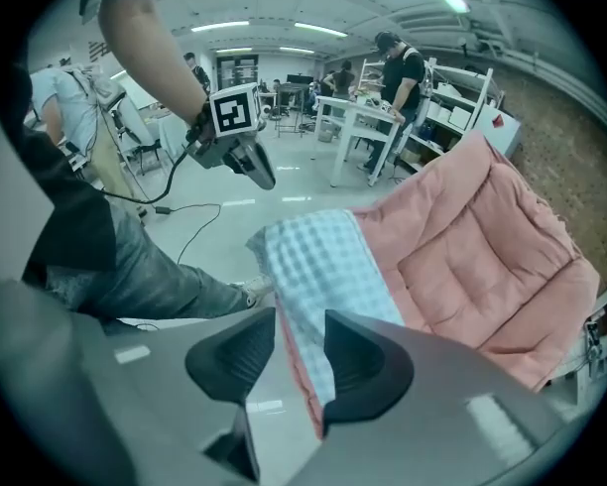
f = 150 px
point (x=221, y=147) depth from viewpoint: 20.7 cm
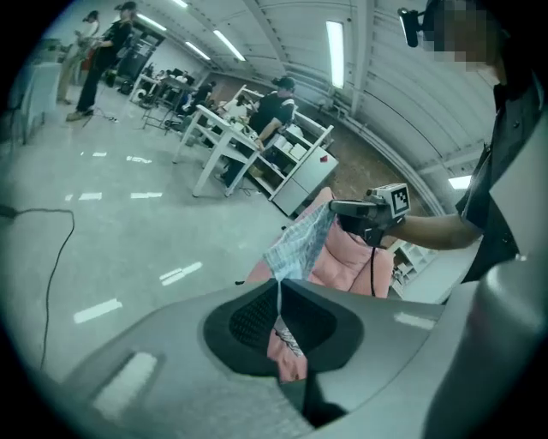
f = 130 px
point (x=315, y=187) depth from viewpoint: 248.9 cm
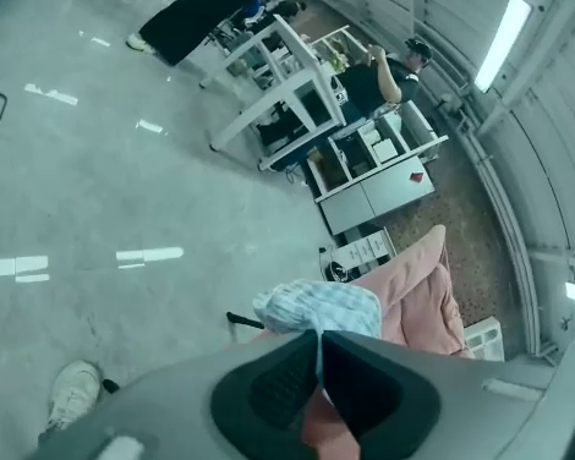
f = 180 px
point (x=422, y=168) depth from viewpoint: 194.4 cm
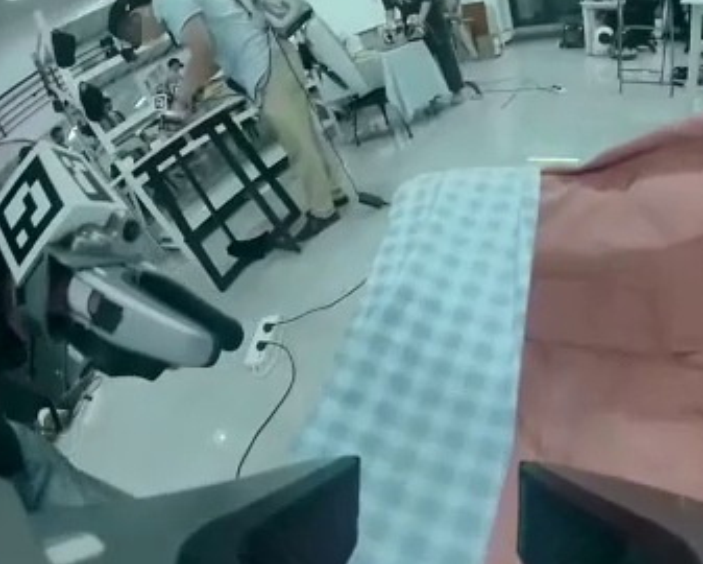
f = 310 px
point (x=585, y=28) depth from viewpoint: 298.4 cm
